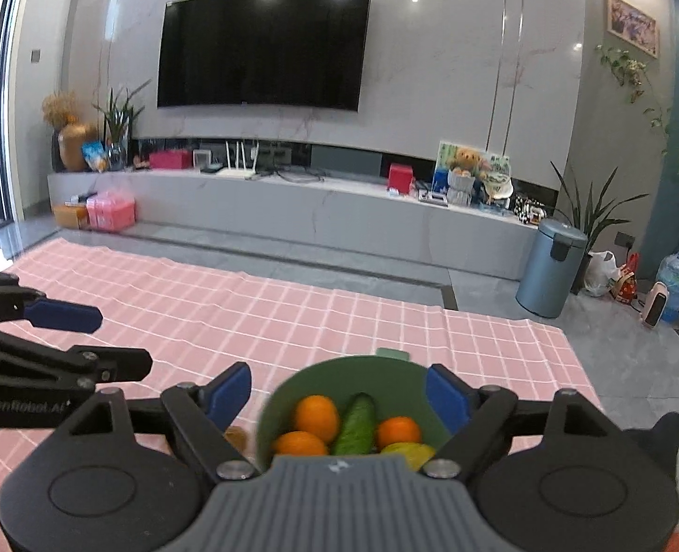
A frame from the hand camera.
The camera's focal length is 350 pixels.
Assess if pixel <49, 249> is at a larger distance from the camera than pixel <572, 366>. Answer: yep
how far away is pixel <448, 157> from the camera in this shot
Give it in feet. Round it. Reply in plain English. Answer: The range from the camera to pixel <448, 157> is 6 ft.
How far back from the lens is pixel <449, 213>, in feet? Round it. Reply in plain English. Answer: The estimated depth of pixel <449, 213> from the camera is 5 ft.
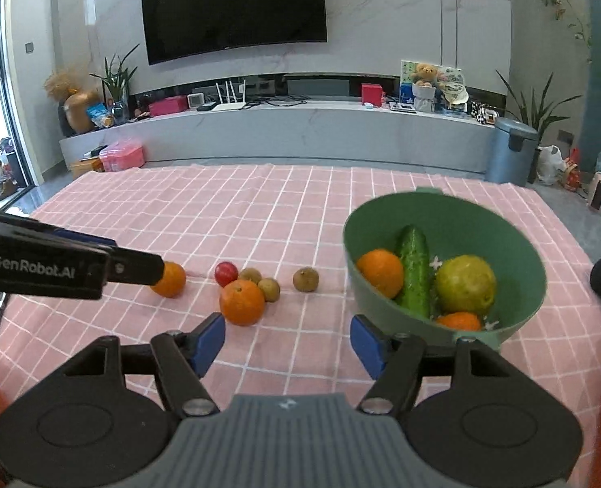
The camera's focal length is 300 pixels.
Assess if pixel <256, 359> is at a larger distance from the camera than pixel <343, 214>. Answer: nope
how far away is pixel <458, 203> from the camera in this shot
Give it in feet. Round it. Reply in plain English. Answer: The range from the camera to pixel <458, 203> is 1 ft.
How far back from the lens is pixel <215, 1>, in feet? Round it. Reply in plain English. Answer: The estimated depth of pixel <215, 1> from the camera is 4 ft.
